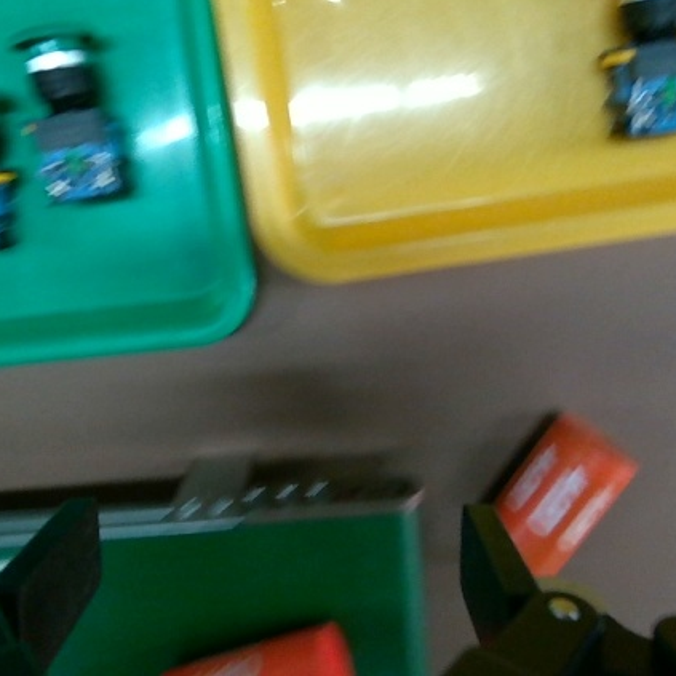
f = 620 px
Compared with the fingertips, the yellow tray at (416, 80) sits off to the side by 2 inches right.
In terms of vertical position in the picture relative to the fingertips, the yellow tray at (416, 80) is further up.
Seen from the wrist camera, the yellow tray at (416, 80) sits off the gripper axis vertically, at 6 inches up.
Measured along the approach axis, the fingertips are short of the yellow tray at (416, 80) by 6 inches.
